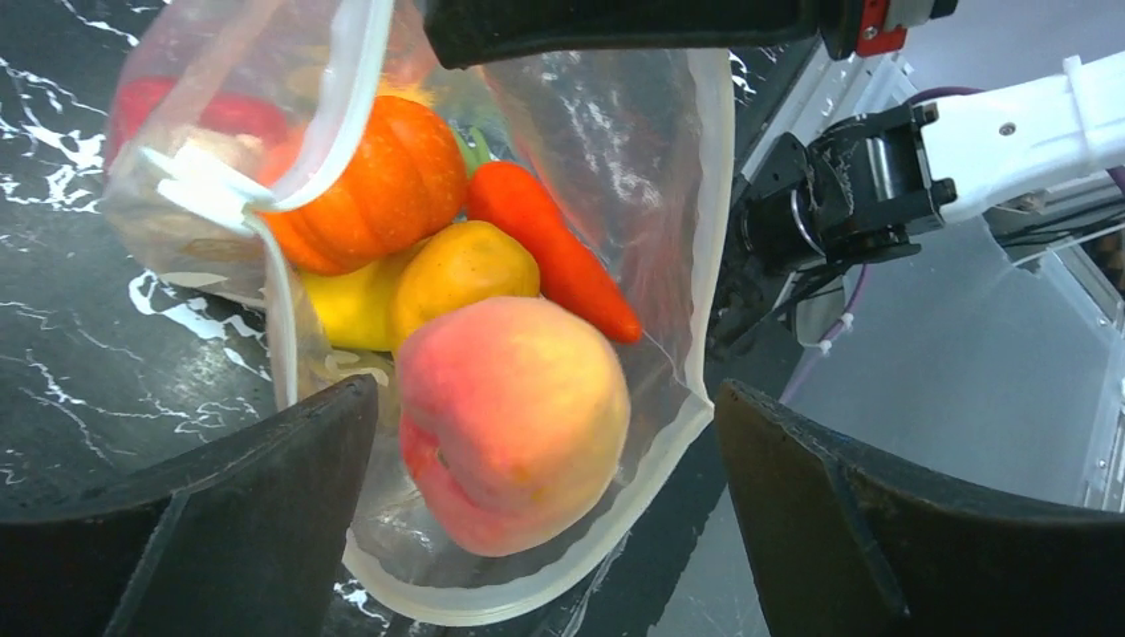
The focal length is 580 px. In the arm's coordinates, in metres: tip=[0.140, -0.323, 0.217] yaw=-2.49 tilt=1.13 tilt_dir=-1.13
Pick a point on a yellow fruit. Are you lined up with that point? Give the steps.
Yellow fruit: pixel (474, 266)
Where the gripper would land, going straight down: (537, 393)
Offset right in the image ~ -0.004 m
Offset up in the image ~ 0.049 m
Image right, in the arm's axes = (cos(yaw), sin(yaw)) = (cos(-2.49), sin(-2.49)) = (-0.795, -0.606)
Image up, in the arm's axes = (-sin(yaw), cos(yaw)) = (0.606, -0.795)
Move = offset right * image right + offset up * image up = -0.004 * (-0.795, -0.606) + 0.049 * (0.606, -0.795) = (0.033, -0.037) m
New position = tip + move = (0.140, -0.323) + (0.033, -0.037) = (0.173, -0.360) m
Distance to move = sqrt(0.033**2 + (-0.037)**2) = 0.050 m
Lined up (within 0.02 m)? 0.050 >= 0.02, so no
